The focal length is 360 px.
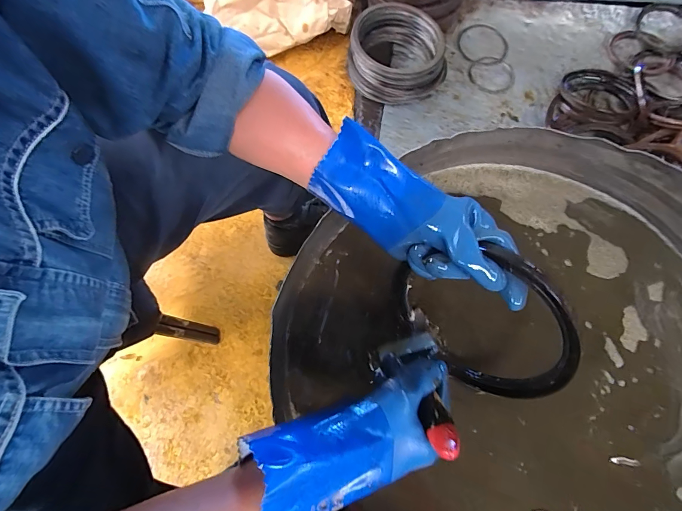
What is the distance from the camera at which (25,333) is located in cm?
20.7

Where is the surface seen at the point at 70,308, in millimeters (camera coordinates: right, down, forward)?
(-174, 34, 233)

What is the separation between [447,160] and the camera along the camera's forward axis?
0.498m

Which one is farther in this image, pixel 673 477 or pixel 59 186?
pixel 673 477

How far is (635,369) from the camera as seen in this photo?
17.60 inches

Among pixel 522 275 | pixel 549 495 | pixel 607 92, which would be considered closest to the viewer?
pixel 522 275

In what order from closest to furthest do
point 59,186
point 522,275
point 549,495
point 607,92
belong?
point 59,186, point 522,275, point 549,495, point 607,92

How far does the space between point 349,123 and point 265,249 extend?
535 mm

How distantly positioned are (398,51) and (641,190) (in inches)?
26.29

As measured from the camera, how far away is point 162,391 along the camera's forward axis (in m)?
0.724

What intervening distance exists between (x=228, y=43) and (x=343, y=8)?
73.3cm

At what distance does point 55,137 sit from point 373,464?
12.76 inches

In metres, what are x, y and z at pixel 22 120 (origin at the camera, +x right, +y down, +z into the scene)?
(-0.186, -0.079, 0.212)

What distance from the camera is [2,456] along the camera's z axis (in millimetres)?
186

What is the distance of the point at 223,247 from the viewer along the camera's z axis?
2.674 feet

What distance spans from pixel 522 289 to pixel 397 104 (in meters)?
0.660

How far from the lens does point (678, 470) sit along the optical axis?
0.416 meters

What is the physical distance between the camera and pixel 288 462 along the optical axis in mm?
250

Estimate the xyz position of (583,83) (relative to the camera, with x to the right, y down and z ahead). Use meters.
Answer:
(0.586, -0.416, 0.884)

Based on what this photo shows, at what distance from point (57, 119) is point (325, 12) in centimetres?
81.6

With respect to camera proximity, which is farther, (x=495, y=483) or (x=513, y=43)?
(x=513, y=43)

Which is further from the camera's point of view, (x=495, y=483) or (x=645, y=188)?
(x=645, y=188)

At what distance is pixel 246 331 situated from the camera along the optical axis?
755 mm
